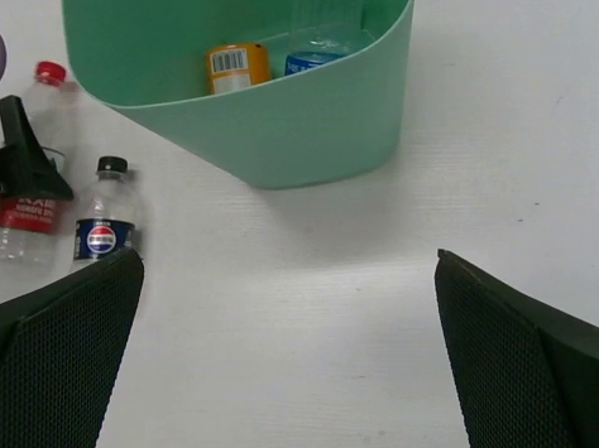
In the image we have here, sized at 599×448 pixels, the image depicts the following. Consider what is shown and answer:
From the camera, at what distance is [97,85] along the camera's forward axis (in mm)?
293

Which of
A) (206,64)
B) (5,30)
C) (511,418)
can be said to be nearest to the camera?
(511,418)

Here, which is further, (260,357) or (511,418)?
(260,357)

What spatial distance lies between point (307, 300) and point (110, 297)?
1.216ft

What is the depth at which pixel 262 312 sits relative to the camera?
0.498m

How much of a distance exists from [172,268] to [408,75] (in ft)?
1.047

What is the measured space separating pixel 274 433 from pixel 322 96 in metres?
0.339

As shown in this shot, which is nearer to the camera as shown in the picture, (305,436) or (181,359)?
(305,436)

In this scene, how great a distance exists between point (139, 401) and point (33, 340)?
46.1 centimetres

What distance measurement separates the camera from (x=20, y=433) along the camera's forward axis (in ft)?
0.295

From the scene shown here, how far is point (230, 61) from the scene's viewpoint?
0.447 meters

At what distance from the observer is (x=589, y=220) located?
44.6 centimetres

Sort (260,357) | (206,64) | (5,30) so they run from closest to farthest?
(206,64), (260,357), (5,30)

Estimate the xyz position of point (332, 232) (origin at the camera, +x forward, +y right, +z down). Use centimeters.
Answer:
(49.5, 3.4, 0.9)

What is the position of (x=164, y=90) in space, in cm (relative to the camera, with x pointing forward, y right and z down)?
(38.5, -10.5, -10.5)

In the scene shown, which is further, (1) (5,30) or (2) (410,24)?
(1) (5,30)

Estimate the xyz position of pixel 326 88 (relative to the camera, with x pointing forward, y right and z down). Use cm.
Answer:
(27.0, 1.5, -7.4)

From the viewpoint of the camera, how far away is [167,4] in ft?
1.293

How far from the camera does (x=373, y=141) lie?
404 mm

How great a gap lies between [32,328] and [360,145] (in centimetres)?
32.9

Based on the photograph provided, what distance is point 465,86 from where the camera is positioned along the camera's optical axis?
491 millimetres

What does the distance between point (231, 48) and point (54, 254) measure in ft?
1.012

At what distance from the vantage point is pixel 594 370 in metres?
0.068
